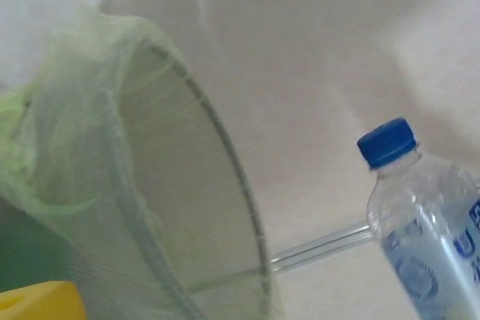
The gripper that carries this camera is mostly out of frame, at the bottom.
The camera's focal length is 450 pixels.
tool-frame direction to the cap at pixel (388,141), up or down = down
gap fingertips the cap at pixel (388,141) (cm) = 17.4
